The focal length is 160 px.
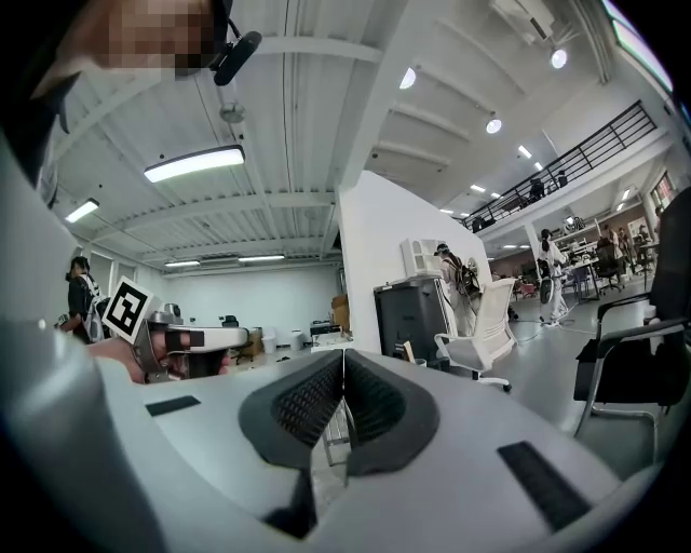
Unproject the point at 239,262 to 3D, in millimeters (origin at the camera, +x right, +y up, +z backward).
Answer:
(-3182, 267, -4360)

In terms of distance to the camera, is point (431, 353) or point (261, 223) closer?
point (431, 353)

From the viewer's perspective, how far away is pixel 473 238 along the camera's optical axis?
3575 millimetres

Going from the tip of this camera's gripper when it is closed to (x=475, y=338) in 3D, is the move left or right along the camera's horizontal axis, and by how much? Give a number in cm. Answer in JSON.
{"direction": "right", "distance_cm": 78.0}

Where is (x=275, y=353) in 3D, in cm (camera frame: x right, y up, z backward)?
(-199.7, -232.0, -415.7)

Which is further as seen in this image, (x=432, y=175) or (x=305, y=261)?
(x=432, y=175)

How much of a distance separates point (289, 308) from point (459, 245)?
15.805 feet

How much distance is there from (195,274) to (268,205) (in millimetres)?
4145

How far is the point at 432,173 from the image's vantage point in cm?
578.8

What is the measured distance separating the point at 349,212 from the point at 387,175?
199.60 inches

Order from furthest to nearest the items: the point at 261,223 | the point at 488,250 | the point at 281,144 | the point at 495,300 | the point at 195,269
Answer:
the point at 488,250 > the point at 195,269 > the point at 261,223 > the point at 281,144 > the point at 495,300

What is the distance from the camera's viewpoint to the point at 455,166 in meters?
5.211

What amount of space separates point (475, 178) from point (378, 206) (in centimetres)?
499.8

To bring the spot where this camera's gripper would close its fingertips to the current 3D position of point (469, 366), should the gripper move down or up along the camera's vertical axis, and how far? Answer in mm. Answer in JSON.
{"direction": "down", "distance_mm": 548}

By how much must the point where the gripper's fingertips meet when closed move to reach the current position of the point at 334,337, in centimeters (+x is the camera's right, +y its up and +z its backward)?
(-14.6, -77.5, -187.5)

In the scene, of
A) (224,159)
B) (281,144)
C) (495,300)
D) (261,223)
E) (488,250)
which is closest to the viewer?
(495,300)

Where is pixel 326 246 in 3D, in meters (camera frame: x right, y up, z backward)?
(-0.490, 0.628, -4.023)

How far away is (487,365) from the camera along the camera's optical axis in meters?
0.690

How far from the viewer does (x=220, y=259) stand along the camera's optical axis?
3.962 meters

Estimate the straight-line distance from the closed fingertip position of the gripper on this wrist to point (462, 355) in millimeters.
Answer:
1199

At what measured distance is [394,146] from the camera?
15.720 ft

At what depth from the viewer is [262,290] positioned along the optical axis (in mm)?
4623

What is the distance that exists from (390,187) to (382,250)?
5.180ft

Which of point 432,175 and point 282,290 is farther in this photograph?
point 432,175

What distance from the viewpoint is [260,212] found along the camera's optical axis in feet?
8.610

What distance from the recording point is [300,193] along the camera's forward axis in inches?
90.33

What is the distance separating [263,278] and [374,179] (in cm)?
406.8
